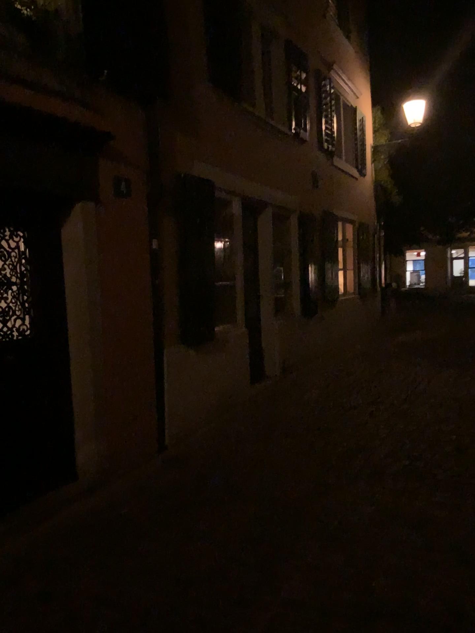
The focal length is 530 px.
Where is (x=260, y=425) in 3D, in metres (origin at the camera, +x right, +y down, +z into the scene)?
(0.22, 1.08, 4.93)

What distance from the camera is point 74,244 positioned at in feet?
12.0

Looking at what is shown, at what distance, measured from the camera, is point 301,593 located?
2488 mm

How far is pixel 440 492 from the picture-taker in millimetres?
3400

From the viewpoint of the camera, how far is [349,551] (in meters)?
2.80

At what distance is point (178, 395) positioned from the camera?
471cm

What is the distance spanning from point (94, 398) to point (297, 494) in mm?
1554

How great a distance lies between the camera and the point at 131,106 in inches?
163

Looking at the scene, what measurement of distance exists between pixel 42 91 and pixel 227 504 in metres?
2.87

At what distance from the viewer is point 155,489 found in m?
3.68

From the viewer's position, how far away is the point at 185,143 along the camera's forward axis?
15.8 ft

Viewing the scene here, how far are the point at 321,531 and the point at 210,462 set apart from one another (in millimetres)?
1294

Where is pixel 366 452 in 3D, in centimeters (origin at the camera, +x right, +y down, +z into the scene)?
(103, 113, 418)

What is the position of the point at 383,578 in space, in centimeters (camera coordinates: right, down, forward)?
(71, 130, 255)

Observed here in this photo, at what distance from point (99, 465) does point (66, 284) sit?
1312mm

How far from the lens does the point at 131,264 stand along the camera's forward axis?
13.6 ft

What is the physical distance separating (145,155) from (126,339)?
1494mm
